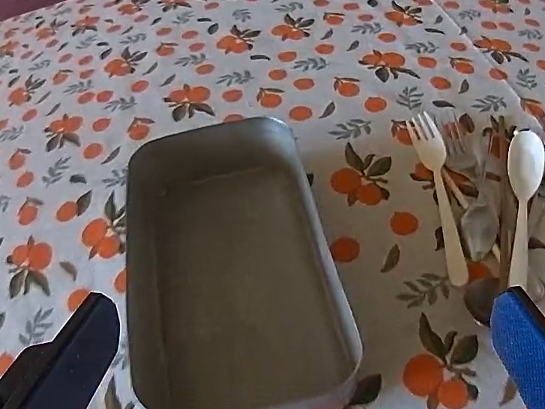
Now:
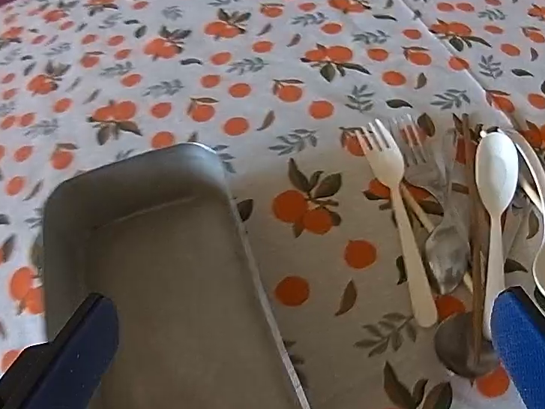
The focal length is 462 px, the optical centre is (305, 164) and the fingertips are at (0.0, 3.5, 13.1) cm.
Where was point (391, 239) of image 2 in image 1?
[432, 213]
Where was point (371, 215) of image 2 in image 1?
[415, 193]
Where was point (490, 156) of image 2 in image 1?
[521, 152]
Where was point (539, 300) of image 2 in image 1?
out of view
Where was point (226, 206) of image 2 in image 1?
[294, 175]
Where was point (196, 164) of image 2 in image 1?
[271, 137]
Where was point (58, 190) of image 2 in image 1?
[142, 151]
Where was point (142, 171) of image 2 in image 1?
[223, 139]
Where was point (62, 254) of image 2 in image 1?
[141, 207]
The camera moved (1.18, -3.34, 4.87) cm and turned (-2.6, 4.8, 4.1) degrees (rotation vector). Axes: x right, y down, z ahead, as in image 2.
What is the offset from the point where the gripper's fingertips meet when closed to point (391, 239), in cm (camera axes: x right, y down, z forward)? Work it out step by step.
Same point in image 1: (432, 213)
Lens distortion: small
Without the rotation = (432, 213) rotated by (2.6, -4.8, -4.1) degrees = (393, 184)
Shift in y = 184 - 239 = -55 px
Pixels from centre = 184 - 164 = 20 px
Depth = (focal length * move down - pixels from centre * move ahead) / shift = (462 * (-3.34) - 20 * 4.87) / (-55) = (-1543.08 - 97.4) / (-55) = -1640.48 / (-55) = 29.8 cm
Right of the camera ~ 5.7 cm
Down from the camera ~ 4.9 cm
Offset = (right, down, depth) - fingertips = (5.7, 4.9, 29.8) - (0.0, 3.5, 13.1) = (5.7, 1.4, 16.7) cm
Would the fingertips close on that exact spot? no
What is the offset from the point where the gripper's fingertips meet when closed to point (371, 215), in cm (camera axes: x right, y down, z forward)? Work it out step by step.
Same point in image 1: (415, 193)
Lens distortion: small
Without the rotation = (415, 193) rotated by (2.6, -4.8, -4.1) degrees = (376, 165)
Shift in y = 165 - 215 = -50 px
Pixels from centre = 165 - 164 = 1 px
Depth = (focal length * move down - pixels from centre * move ahead) / shift = (462 * (-3.34) - 1 * 4.87) / (-50) = (-1543.08 - 4.87) / (-50) = -1547.95 / (-50) = 31.0 cm
Right of the camera = (x - centre x) * depth / focal length = (371 - 305) * 31.0 / 462 = 4.4 cm
Down from the camera = (y - centre y) * depth / focal length = (215 - 164) * 31.0 / 462 = 3.4 cm
Offset = (right, down, depth) - fingertips = (4.4, 3.4, 31.0) - (0.0, 3.5, 13.1) = (4.4, -0.1, 17.9) cm
Would the fingertips close on that exact spot? no
